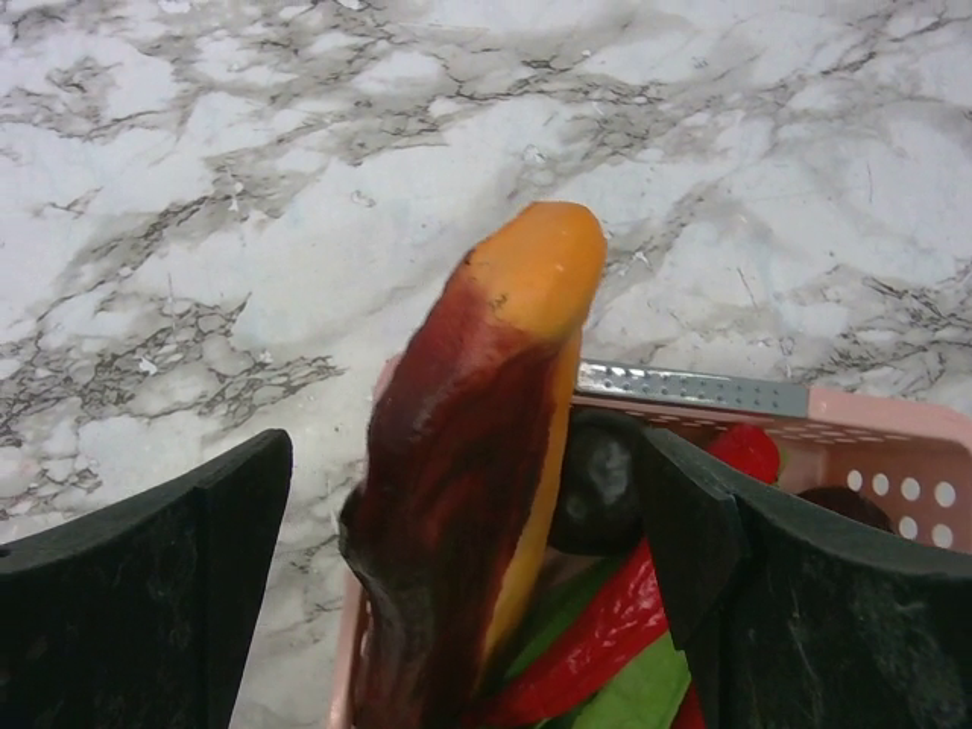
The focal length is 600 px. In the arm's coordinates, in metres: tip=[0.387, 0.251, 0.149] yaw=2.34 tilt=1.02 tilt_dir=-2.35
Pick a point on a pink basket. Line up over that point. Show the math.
Pink basket: pixel (902, 451)
Spot straight below the gripper: (461, 440)
Offset right in the image ~ 0.161 m
Offset up in the image ~ -0.004 m
Image right, in the arm's axes = (cos(yaw), sin(yaw)) = (cos(2.34), sin(2.34)) = (-0.696, 0.718)
Image up, in the arm's axes = (-sin(yaw), cos(yaw)) = (-0.718, -0.696)
Move = offset right * image right + offset up * image up = 0.161 * (-0.696, 0.718) + (-0.004) * (-0.718, -0.696) = (-0.109, 0.118) m
Goal = tip + move = (0.387, 0.251) + (-0.109, 0.118) = (0.278, 0.369) m
Length of the move = sqrt((-0.109)**2 + 0.118**2) = 0.161 m
Lined up to begin with (within 0.02 m)? 0.161 >= 0.02, so no
